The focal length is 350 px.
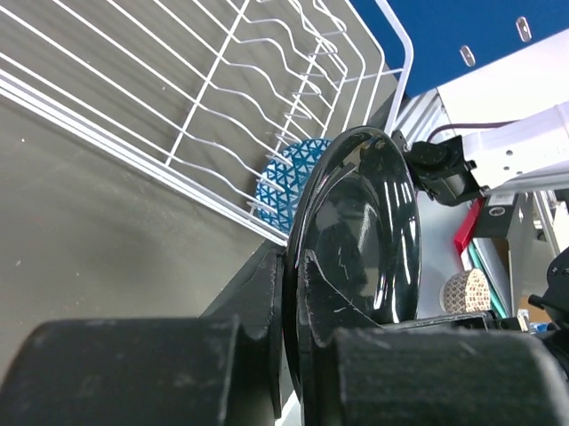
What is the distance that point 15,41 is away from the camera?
0.852ft

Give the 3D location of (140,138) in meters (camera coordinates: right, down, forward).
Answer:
(-0.135, -0.068, 0.312)

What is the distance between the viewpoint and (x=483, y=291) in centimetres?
64.7

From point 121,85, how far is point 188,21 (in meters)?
0.109

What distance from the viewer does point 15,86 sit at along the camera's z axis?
0.845ft

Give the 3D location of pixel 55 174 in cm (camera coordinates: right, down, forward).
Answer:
(-18.4, -3.1, 27.1)

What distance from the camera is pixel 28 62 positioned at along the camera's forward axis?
264 mm

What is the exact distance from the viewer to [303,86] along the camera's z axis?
1.520ft

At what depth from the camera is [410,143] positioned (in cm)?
65.0

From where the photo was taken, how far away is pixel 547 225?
3.375ft

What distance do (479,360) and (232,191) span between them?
35.7 cm

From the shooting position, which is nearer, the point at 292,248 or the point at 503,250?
the point at 292,248

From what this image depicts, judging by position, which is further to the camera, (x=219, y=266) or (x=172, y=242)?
(x=219, y=266)

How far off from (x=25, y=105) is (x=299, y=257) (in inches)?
10.38

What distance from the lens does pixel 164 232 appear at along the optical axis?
32.7 cm

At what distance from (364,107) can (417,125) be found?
0.575 feet

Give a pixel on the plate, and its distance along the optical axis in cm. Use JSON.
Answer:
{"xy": [364, 231], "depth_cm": 20.2}

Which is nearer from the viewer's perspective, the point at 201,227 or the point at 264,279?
the point at 264,279
